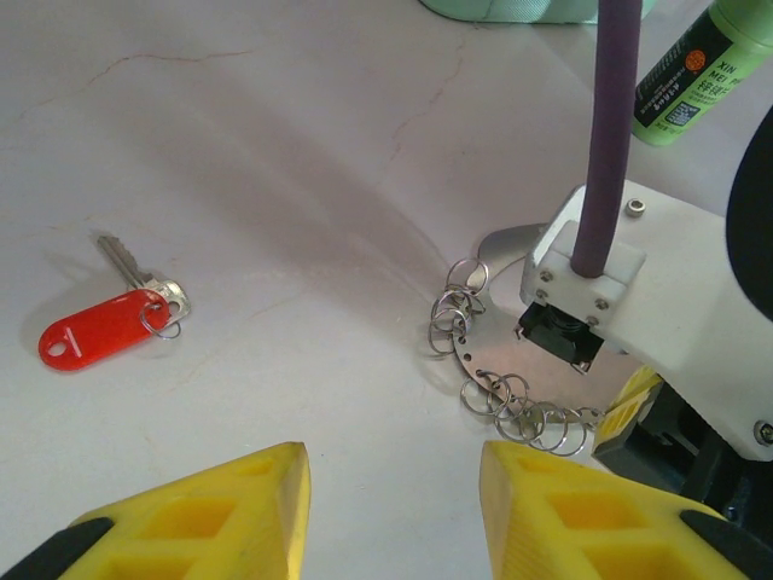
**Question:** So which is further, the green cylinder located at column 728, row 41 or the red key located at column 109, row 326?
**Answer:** Of the green cylinder located at column 728, row 41 and the red key located at column 109, row 326, the one sitting further away is the green cylinder.

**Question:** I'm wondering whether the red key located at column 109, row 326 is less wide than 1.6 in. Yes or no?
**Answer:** Yes.

